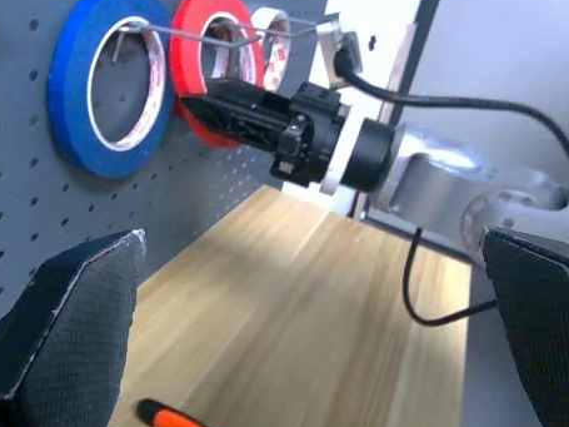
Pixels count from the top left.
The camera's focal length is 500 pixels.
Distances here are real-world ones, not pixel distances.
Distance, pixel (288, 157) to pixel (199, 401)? 181 millimetres
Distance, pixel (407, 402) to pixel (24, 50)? 360 millimetres
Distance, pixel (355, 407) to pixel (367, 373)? 41 millimetres
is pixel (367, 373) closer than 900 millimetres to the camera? yep
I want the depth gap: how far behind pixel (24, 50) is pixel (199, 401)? 118 millimetres
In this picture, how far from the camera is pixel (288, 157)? 323 millimetres
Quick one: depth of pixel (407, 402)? 398 millimetres
